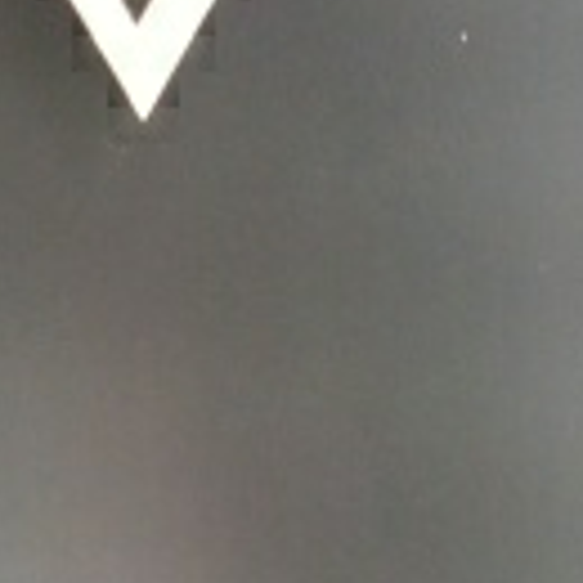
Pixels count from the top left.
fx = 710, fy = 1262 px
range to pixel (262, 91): 15 cm
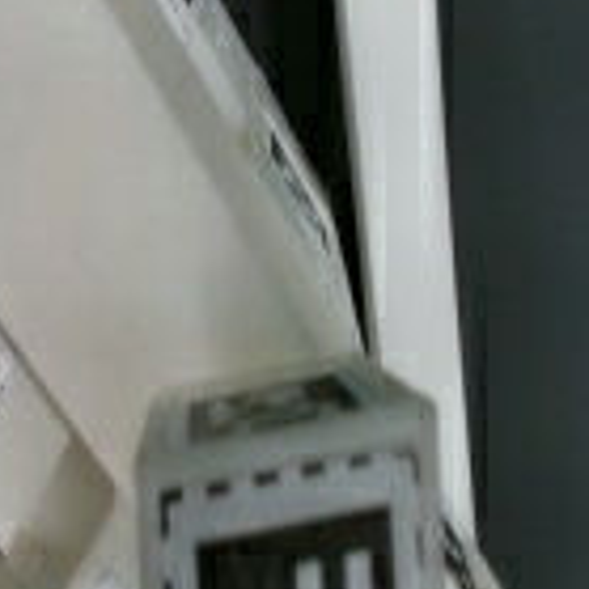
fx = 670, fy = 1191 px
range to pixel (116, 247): 9 cm
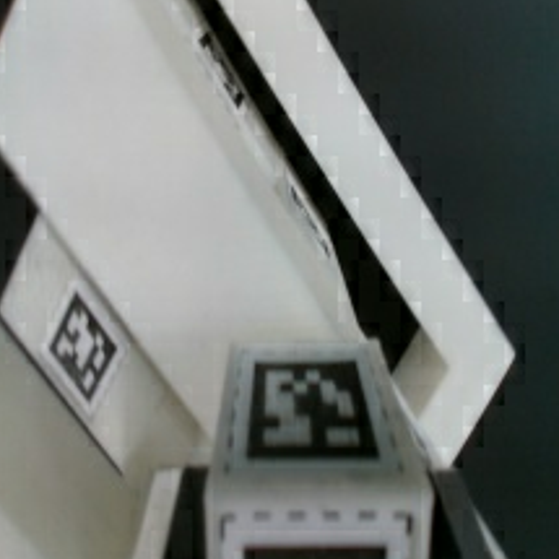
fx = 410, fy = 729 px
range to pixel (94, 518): 12 cm
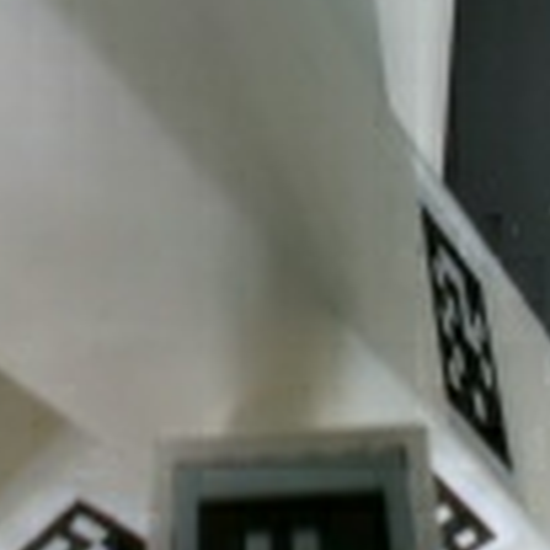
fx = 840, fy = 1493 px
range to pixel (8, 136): 8 cm
